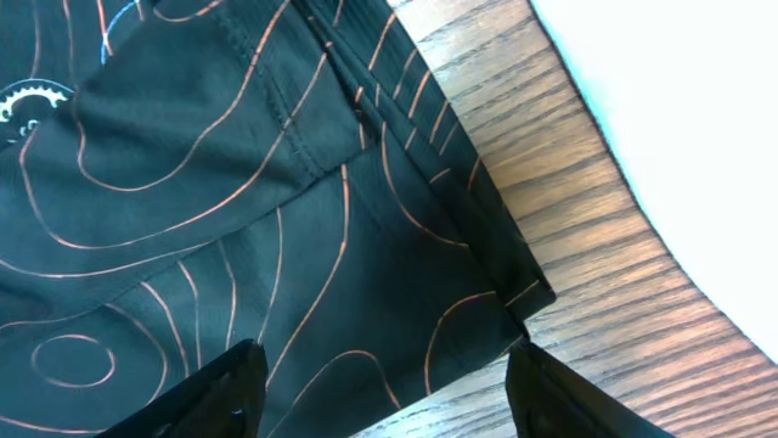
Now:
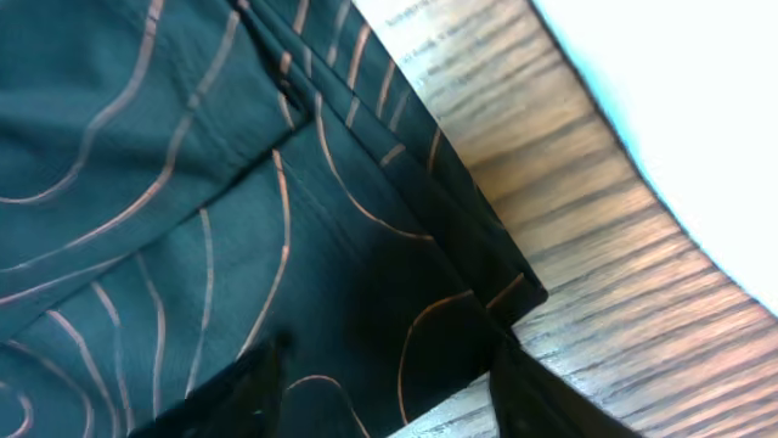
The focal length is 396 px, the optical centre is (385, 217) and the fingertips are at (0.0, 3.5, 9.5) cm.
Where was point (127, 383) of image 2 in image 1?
[201, 347]
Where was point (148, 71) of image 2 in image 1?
[247, 94]
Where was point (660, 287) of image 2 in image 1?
[646, 297]
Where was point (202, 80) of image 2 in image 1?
[295, 106]
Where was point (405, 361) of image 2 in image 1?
[434, 344]
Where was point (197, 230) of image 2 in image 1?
[272, 225]
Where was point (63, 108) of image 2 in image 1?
[177, 120]
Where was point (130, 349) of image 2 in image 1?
[206, 319]
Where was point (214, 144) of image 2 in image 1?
[299, 157]
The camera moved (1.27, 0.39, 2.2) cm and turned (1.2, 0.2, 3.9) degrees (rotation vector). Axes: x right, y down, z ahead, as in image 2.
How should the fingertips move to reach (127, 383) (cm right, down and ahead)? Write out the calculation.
In image 1: (201, 347)
Lens distortion: small
Corrected for the turn = (201, 347) rotated by (-1.2, -0.2, -3.9) degrees = (208, 369)
Disparity in x = 208 - 127 = 81 px
Pixels from centre = 208 - 385 = -177 px
Depth = (focal length * move right - pixels from centre * move ahead) / disparity = (396 * 1.27 - (-177) * 2.2) / 81 = (502.92 - (-389.4)) / 81 = 892.32 / 81 = 11.0 cm
Right of the camera ~ -7.3 cm
Down from the camera ~ 4.7 cm
Offset = (right, down, depth) - fingertips = (-7.3, 4.7, 11.0) - (0.0, 3.5, 9.5) = (-7.3, 1.2, 1.5) cm
Between the fingers? no
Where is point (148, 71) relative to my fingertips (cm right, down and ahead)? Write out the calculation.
In image 1: (247, 94)
Lens distortion: small
Corrected for the turn = (247, 94) rotated by (-1.2, -0.2, -3.9) degrees = (239, 113)
Disparity in x = 239 - 148 = 91 px
Pixels from centre = 239 - 385 = -146 px
Depth = (focal length * move right - pixels from centre * move ahead) / disparity = (396 * 1.27 - (-146) * 2.2) / 91 = (502.92 - (-321.2)) / 91 = 824.12 / 91 = 9.1 cm
Right of the camera = (x - centre x) * depth / focal length = (148 - 385) * 9.1 / 396 = -5.4 cm
Down from the camera = (y - centre y) * depth / focal length = (71 - 217) * 9.1 / 396 = -3.4 cm
Offset = (right, down, depth) - fingertips = (-5.4, -3.4, 9.1) - (0.0, 3.5, 9.5) = (-5.4, -6.9, -0.4) cm
Between the fingers? no
